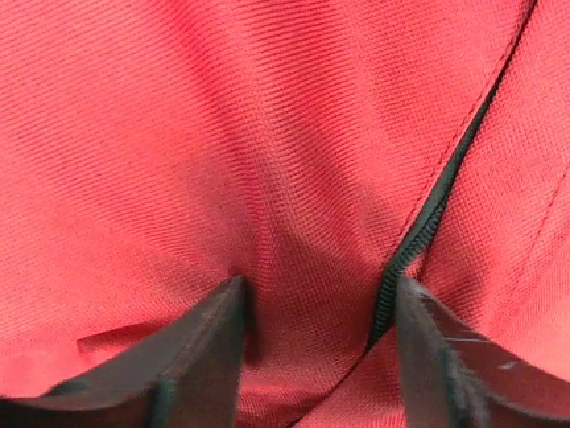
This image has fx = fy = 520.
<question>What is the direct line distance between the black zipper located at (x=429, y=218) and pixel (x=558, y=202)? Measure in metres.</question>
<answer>0.035 metres</answer>
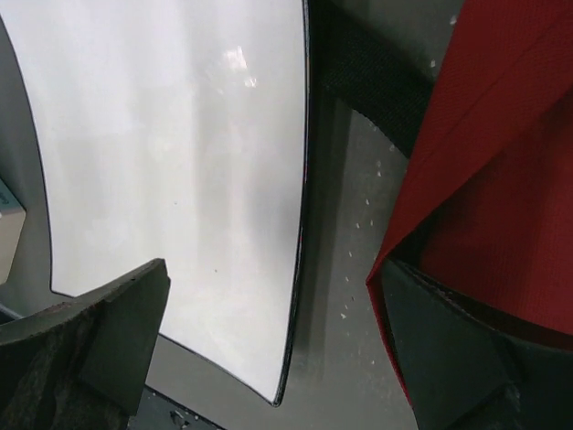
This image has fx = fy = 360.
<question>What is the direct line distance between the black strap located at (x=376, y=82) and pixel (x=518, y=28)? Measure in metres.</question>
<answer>0.054 metres</answer>
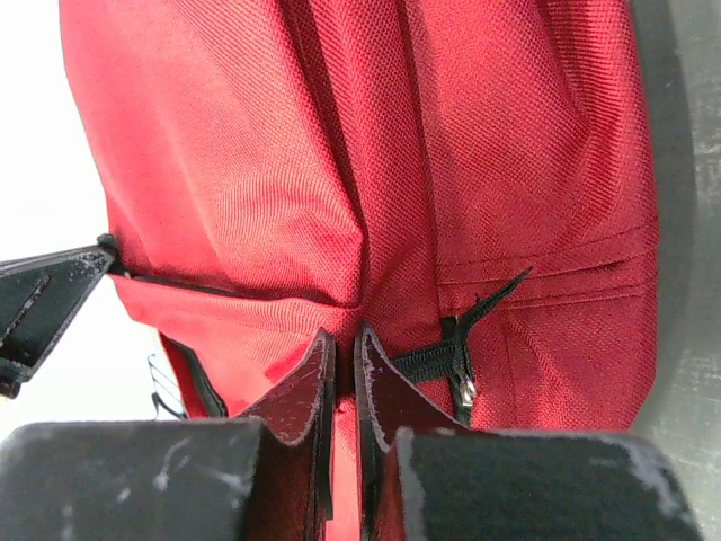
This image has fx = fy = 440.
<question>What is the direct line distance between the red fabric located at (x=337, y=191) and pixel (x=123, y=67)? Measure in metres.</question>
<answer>0.130 metres</answer>
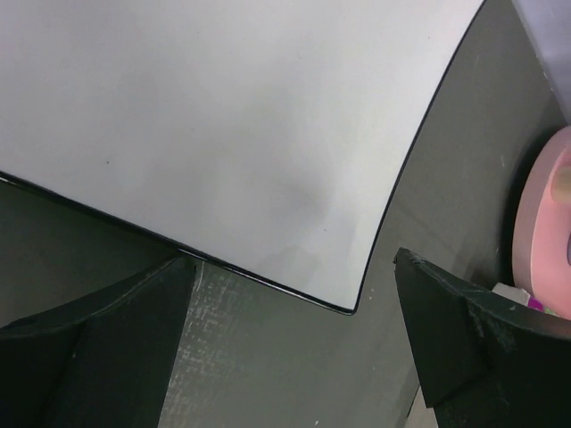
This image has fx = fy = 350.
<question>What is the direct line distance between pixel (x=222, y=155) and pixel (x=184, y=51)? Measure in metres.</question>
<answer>0.041 metres</answer>
